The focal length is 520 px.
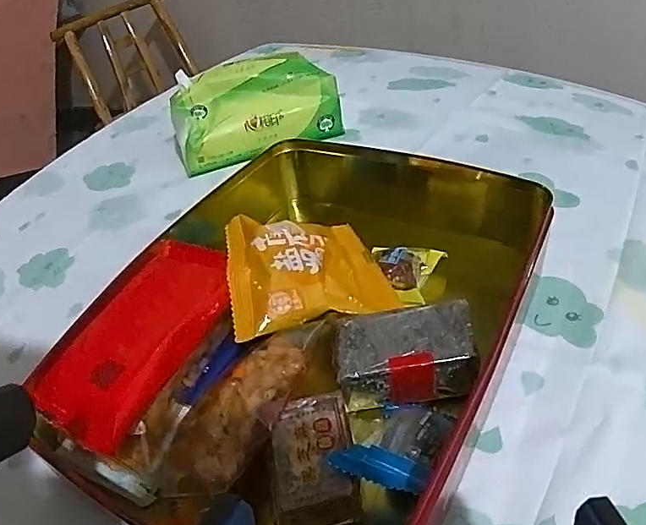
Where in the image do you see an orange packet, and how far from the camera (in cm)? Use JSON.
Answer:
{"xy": [295, 275], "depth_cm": 22.2}

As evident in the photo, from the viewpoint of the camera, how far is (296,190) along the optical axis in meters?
0.347

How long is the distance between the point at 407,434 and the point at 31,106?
211.9 cm

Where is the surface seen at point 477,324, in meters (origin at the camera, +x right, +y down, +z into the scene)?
(0.077, 0.030, 0.253)

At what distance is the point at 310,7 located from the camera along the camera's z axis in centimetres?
135.9

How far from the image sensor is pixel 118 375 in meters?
0.193

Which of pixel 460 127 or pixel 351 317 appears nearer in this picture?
pixel 351 317

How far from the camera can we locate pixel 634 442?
0.610ft

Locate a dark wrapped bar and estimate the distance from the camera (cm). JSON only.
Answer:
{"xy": [405, 351], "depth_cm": 20.9}

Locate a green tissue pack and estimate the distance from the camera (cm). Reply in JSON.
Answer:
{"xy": [251, 112], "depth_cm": 40.5}

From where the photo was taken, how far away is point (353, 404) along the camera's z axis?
208mm

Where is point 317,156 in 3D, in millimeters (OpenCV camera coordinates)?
(-5, -67, 326)

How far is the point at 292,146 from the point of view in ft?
1.077

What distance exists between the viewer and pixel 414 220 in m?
0.319

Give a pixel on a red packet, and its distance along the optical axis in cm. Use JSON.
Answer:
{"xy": [134, 341], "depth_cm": 20.6}

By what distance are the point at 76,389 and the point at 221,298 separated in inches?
2.91

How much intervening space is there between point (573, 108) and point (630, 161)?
0.371ft

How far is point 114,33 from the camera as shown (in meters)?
1.543

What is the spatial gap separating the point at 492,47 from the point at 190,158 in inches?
38.95

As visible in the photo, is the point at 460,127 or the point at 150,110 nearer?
the point at 460,127

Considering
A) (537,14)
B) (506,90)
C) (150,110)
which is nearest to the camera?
(506,90)
